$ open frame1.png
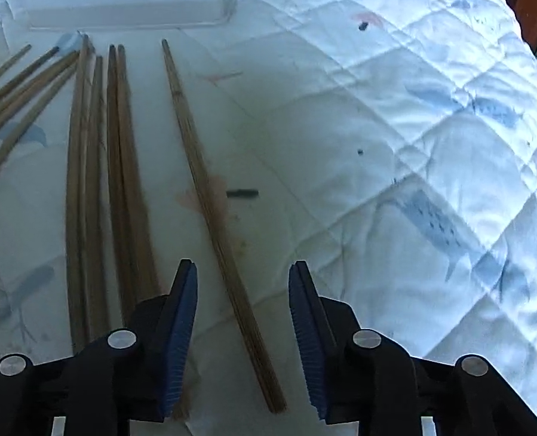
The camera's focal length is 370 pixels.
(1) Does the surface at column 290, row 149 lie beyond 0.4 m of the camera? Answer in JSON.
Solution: {"value": false}
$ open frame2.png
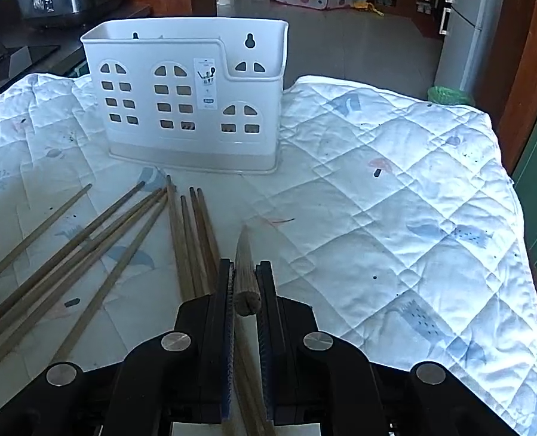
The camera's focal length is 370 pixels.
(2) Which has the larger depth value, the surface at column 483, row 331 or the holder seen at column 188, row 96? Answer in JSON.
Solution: {"value": "holder seen at column 188, row 96"}
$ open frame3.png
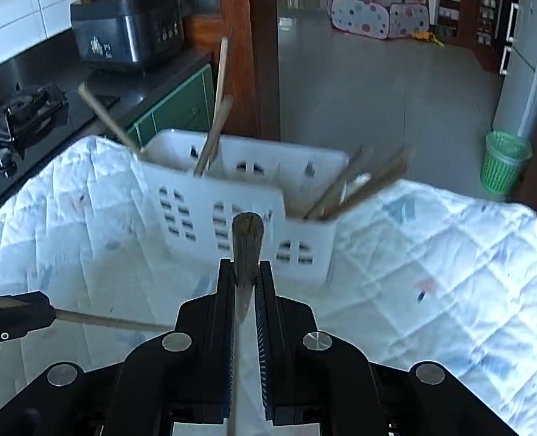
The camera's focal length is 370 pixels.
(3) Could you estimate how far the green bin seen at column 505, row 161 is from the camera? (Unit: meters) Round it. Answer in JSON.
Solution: {"value_m": 1.54}
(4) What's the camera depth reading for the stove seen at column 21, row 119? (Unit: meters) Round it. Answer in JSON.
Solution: {"value_m": 0.71}
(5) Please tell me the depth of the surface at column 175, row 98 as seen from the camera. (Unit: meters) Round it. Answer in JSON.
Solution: {"value_m": 0.92}
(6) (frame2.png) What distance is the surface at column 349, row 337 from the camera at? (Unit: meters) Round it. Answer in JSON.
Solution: {"value_m": 0.25}
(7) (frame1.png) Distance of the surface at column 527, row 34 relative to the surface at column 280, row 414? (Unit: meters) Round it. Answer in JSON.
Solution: {"value_m": 1.28}
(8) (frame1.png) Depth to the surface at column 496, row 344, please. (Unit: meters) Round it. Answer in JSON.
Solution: {"value_m": 0.14}
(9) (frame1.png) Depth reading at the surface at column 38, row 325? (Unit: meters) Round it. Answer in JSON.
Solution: {"value_m": 0.13}
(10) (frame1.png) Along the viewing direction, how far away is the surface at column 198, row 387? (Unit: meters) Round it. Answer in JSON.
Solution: {"value_m": 0.13}
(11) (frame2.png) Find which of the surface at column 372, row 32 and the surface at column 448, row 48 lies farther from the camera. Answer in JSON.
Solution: {"value": "surface at column 372, row 32"}
